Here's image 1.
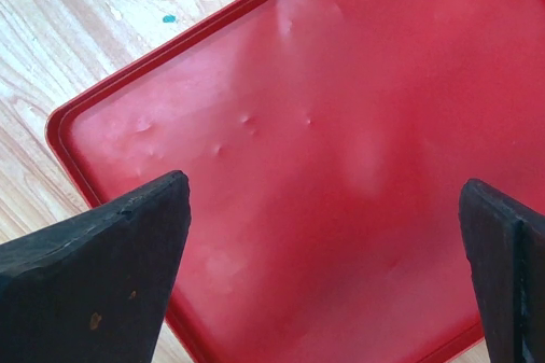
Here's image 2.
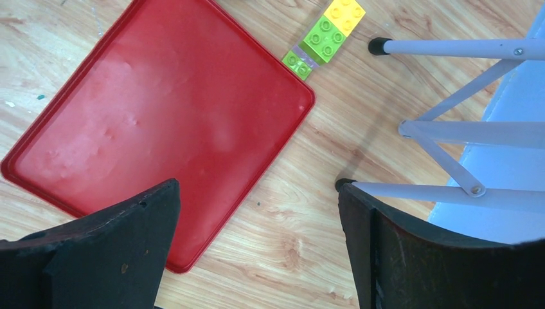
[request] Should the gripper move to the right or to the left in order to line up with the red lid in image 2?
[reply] left
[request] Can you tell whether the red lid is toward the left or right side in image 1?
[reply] right
